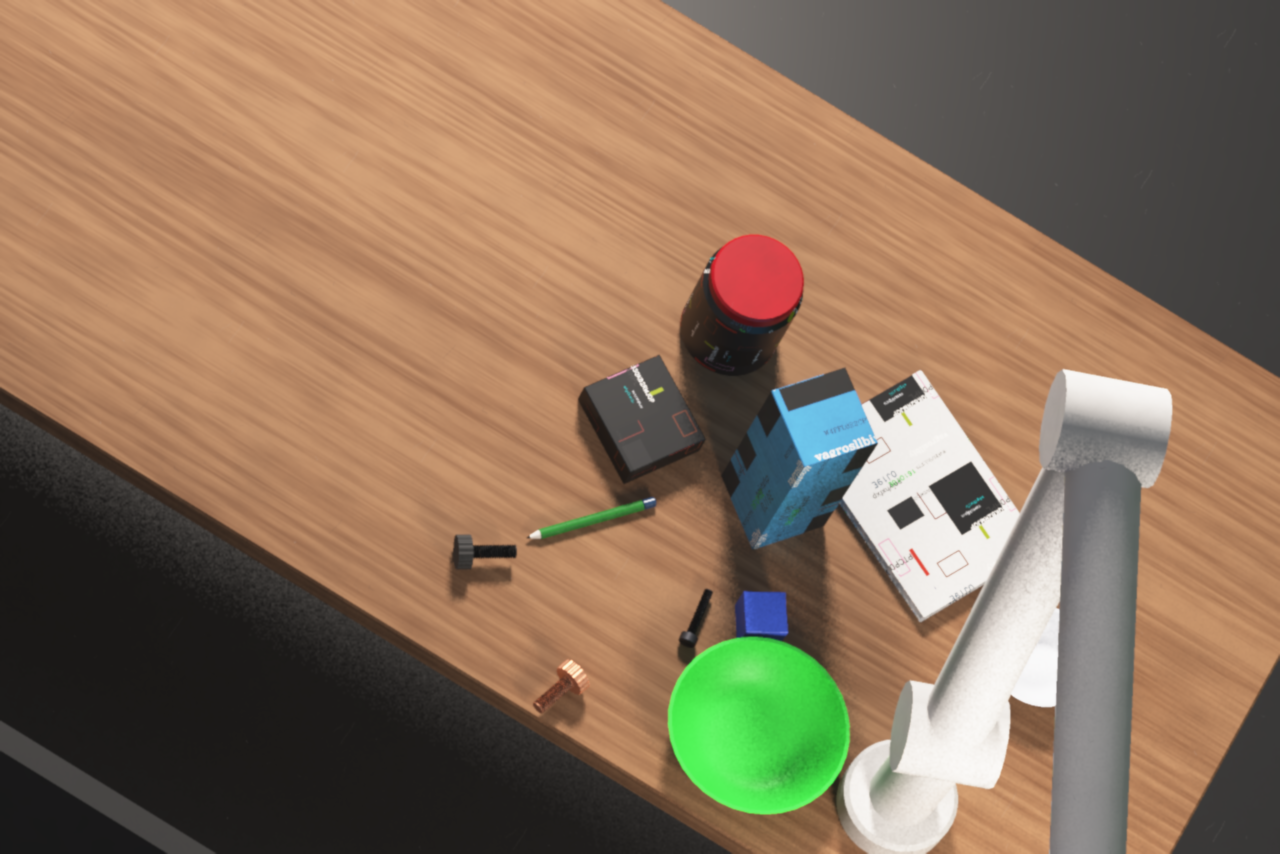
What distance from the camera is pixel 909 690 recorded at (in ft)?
14.224

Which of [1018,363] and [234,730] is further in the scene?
[234,730]

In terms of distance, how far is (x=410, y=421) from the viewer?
4.563m

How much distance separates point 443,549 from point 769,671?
11.28 inches

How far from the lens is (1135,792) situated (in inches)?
179.93

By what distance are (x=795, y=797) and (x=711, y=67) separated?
0.664 meters

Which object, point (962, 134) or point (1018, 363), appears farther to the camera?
point (962, 134)

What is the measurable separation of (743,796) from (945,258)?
0.531 metres

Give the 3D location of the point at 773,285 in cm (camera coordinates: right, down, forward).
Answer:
(11.0, -11.7, 453.9)

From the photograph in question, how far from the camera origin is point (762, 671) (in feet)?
14.863

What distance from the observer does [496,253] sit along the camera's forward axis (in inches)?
182.41

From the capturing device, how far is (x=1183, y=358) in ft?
15.497

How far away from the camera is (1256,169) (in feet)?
18.036

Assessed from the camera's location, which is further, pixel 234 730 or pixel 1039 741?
pixel 234 730

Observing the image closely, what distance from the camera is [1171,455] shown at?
4.688 metres

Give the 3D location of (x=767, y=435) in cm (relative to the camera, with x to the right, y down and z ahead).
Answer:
(10.3, 0.7, 446.1)

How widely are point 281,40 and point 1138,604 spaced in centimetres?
86.8
